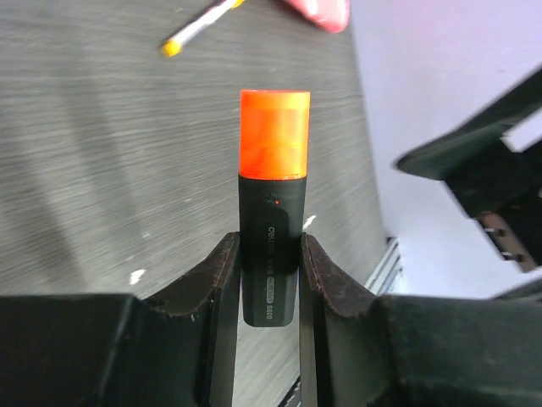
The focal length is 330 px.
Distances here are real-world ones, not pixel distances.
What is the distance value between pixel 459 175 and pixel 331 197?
0.224 m

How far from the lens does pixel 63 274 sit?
18.0cm

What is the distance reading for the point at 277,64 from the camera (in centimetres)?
37.1

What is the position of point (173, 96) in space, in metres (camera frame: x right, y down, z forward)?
(-0.074, -0.081, 0.249)

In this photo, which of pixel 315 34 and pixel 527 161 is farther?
pixel 315 34

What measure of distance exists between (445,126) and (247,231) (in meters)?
0.577

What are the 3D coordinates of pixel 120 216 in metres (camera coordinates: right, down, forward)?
(-0.095, 0.008, 0.209)

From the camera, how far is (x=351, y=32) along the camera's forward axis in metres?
0.577

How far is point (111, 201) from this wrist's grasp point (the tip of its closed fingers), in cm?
11.3

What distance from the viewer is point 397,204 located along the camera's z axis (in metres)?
0.682

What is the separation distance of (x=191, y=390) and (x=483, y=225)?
24.5 centimetres

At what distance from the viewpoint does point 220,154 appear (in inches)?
11.29

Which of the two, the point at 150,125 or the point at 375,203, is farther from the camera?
the point at 375,203

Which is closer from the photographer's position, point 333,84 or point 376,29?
point 333,84

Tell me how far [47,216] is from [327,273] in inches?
6.17

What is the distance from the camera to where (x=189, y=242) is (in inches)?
9.94

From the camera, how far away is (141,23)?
0.230m

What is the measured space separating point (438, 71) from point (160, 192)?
0.545 meters

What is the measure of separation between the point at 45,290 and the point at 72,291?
1.4 cm

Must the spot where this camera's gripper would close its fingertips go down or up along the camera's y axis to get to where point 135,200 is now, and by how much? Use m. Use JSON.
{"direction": "up", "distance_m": 0.020}

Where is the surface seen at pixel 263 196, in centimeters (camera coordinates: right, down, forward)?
(-0.3, -0.3, 12.8)

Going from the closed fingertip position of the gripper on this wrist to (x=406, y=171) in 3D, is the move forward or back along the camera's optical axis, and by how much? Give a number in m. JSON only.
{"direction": "forward", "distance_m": 0.066}

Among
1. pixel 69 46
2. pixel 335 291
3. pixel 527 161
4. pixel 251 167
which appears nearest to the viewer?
pixel 335 291

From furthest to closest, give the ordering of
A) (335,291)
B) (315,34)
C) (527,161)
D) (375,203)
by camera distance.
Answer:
(375,203) > (315,34) > (527,161) > (335,291)

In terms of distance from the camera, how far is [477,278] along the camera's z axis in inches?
25.56

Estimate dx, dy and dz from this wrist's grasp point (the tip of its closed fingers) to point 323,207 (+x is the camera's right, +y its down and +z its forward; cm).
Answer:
(7.1, -1.3, 28.9)

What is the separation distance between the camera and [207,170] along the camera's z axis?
0.273 m
